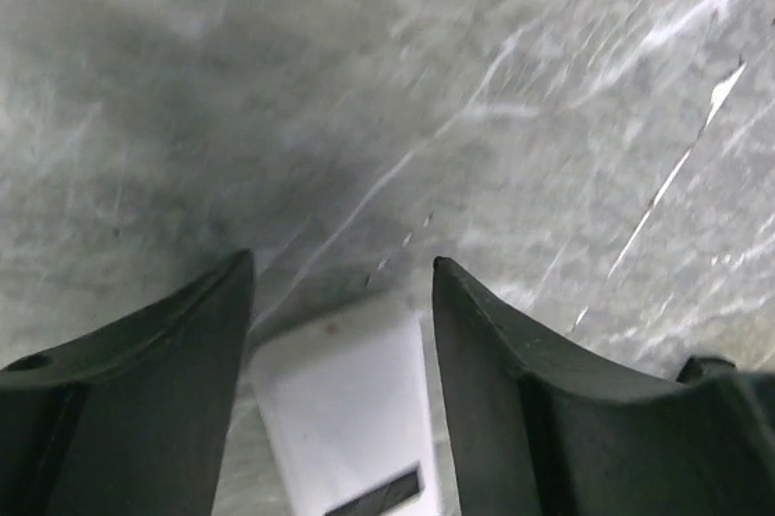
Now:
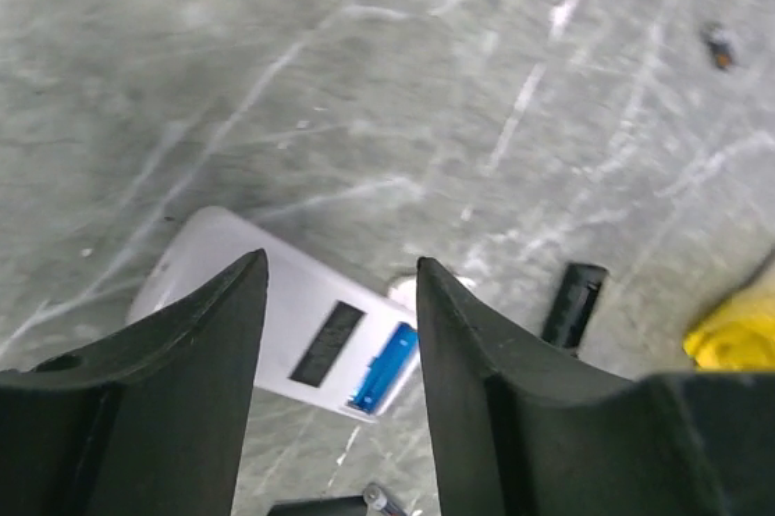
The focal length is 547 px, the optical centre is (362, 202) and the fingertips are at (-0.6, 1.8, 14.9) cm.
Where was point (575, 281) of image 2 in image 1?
[694, 375]
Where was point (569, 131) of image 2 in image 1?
[712, 219]
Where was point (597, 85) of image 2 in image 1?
[753, 166]
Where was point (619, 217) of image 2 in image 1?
[756, 305]
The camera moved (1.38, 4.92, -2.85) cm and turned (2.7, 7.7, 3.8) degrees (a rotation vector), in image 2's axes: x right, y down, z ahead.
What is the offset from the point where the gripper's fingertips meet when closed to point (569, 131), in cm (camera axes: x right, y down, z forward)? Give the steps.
In image 1: (712, 219)
Lens distortion: small
Without the rotation = (712, 219) rotated by (-2.7, -7.7, -3.8) degrees = (618, 223)
Shift in y = 223 - 131 = 92 px
Pixels from centre = 223 - 202 = 21 px
Depth = (focal length * move down - pixels from centre * move ahead) / shift = (547 * 4.92 - 21 * (-2.85)) / 92 = (2691.24 - (-59.85)) / 92 = 2751.09 / 92 = 29.9 cm
Right of the camera = (x - centre x) * depth / focal length = (569 - 362) * 29.9 / 547 = 11.3 cm
Down from the camera = (y - centre y) * depth / focal length = (131 - 202) * 29.9 / 547 = -3.9 cm
From the fingertips = (right, down, depth) - fingertips = (11.3, -3.9, 29.9) - (-0.6, 1.8, 14.9) = (11.9, -5.7, 15.0) cm
Between the fingers? no
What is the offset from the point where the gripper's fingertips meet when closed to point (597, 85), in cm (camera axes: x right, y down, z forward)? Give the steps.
In image 1: (753, 166)
Lens distortion: small
Without the rotation = (753, 166) rotated by (-2.7, -7.7, -3.8) degrees = (648, 172)
Shift in y = 172 - 85 = 87 px
Pixels from centre = 172 - 202 = -30 px
Depth = (focal length * move down - pixels from centre * move ahead) / shift = (547 * 4.92 - (-30) * (-2.85)) / 87 = (2691.24 - 85.5) / 87 = 2605.74 / 87 = 30.0 cm
Right of the camera ≈ 13.0 cm
Down from the camera ≈ -6.5 cm
From the fingertips = (right, down, depth) - fingertips = (13.0, -6.5, 30.0) - (-0.6, 1.8, 14.9) = (13.6, -8.3, 15.1) cm
Between the fingers? no
